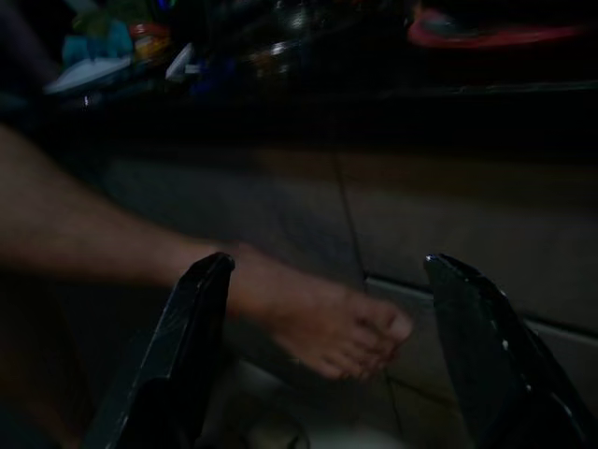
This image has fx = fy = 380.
* **camera range to the surface at (152, 53) (m):** 0.78
* **depth difference (the surface at (179, 61) farther than the surface at (392, 238)) (m):** 0.17
* **the surface at (456, 363) → the surface at (179, 61) length (m):** 0.59
* **estimated depth of the surface at (35, 267) (m):** 0.31
* **nearer item, the surface at (456, 363) vs the surface at (38, 40):** surface at (456, 363)
